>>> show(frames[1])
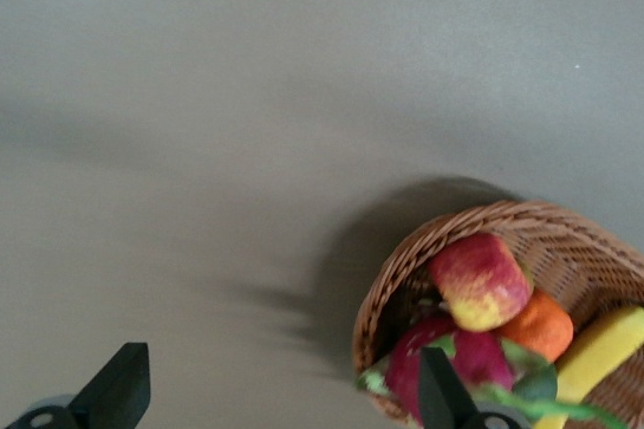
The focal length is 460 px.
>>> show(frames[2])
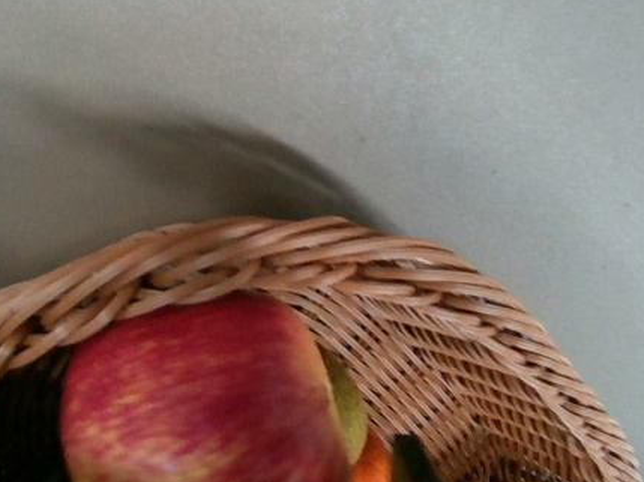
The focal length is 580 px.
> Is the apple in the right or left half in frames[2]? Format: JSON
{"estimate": "left"}
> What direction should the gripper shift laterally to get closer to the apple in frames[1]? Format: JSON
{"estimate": "right"}
